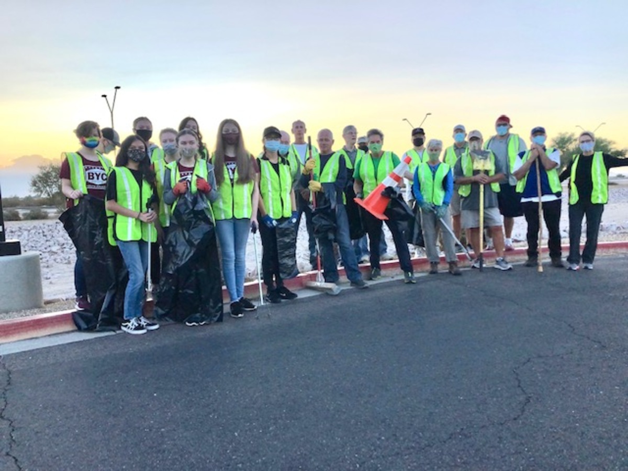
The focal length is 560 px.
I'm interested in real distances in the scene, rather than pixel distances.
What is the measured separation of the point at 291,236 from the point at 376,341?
2140mm

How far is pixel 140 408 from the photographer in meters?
3.93

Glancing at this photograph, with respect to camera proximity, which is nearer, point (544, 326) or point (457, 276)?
point (544, 326)

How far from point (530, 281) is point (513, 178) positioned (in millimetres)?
2156

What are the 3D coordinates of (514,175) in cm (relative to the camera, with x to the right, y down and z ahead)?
(315, -95, 885)

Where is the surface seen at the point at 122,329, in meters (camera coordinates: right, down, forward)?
(-1.98, 0.97, 5.82)

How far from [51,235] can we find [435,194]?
1660cm

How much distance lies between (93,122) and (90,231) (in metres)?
1.16

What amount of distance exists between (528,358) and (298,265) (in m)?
5.60

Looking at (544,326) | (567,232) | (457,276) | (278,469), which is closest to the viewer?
(278,469)

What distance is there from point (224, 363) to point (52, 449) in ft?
5.24

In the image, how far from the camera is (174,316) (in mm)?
6113

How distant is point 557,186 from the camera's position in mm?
8695

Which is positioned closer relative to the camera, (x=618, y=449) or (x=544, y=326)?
(x=618, y=449)

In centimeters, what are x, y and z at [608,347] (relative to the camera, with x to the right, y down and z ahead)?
(260, 99, 497)

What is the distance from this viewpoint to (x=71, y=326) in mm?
5949

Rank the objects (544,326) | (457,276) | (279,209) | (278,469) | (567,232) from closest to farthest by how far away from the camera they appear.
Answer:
(278,469)
(544,326)
(279,209)
(457,276)
(567,232)

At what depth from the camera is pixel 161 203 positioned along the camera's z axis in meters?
6.25

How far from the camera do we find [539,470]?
3070 mm

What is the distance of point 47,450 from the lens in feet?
11.1

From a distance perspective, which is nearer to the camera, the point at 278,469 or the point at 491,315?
the point at 278,469

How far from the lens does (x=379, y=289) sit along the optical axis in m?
7.49

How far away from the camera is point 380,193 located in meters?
7.92
